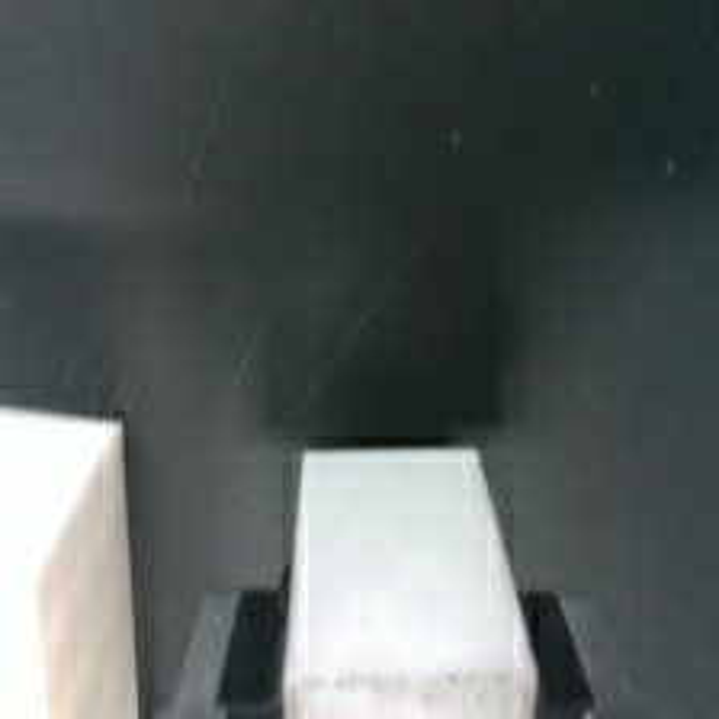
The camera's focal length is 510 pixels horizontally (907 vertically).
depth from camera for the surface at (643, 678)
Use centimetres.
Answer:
around 11.6 centimeters
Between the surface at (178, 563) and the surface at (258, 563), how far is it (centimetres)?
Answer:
around 1.7 centimeters
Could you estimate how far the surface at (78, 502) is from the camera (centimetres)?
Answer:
around 8.7 centimeters
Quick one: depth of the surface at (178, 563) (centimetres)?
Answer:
around 10.8 centimeters
